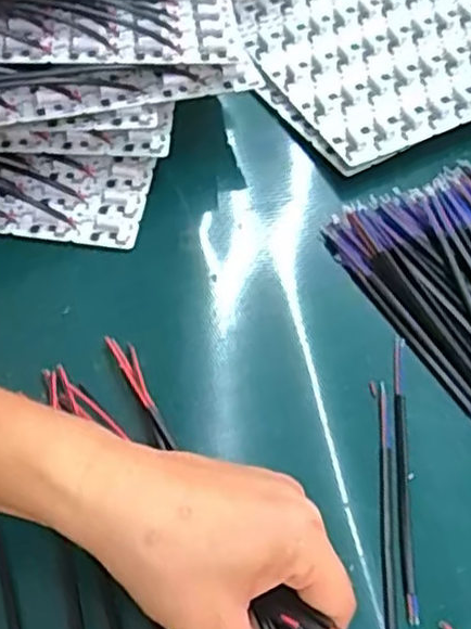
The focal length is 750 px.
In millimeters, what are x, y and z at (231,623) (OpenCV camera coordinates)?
(-1, 110, 261)

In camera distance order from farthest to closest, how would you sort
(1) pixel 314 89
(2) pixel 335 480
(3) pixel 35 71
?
(1) pixel 314 89, (3) pixel 35 71, (2) pixel 335 480

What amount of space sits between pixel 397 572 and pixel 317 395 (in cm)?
9.2

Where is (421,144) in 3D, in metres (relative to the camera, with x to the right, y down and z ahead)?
(0.111, -0.101, 0.453)

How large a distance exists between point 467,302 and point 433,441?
76 mm

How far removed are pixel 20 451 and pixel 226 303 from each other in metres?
0.163

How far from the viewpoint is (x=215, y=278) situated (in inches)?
15.89

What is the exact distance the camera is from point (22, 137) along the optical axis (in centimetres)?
42.2

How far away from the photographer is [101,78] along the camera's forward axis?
0.410 m

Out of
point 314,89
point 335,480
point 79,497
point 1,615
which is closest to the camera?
point 79,497

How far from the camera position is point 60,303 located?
403mm

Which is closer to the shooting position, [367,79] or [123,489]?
[123,489]

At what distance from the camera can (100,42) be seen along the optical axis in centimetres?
41.2

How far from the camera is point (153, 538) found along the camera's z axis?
0.830 ft

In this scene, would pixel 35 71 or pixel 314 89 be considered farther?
pixel 314 89

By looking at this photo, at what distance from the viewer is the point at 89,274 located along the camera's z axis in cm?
41.1

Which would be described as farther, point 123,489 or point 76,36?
point 76,36

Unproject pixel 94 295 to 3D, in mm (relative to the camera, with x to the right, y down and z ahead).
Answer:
(-76, -10, 404)

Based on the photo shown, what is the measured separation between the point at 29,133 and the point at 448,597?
321 mm

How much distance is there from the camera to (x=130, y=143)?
1.397 ft

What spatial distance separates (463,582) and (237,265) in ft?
0.642

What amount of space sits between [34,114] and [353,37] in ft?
0.736

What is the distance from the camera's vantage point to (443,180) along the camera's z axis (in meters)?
0.431
